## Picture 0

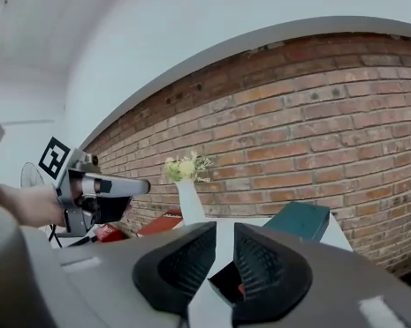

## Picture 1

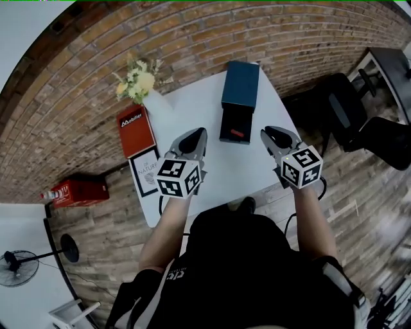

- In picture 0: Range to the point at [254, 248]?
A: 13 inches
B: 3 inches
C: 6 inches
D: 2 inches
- B
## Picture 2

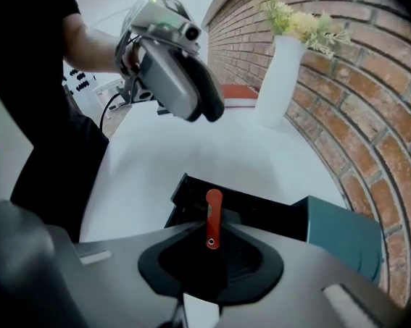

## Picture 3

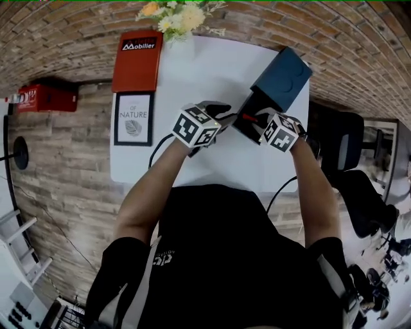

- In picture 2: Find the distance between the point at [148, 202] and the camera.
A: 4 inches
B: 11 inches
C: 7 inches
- C
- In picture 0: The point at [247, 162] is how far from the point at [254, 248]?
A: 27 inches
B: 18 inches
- B
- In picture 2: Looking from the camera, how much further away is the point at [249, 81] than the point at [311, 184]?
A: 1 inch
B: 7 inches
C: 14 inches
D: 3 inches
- C
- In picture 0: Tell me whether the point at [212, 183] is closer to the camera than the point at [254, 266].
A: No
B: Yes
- A
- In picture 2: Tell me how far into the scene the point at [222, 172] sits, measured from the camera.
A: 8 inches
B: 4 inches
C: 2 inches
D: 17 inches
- A
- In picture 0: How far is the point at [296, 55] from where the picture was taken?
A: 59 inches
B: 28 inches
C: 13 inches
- C
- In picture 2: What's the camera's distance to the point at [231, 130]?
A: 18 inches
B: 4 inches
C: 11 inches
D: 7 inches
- C
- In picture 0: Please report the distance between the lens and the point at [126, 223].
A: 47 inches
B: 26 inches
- A
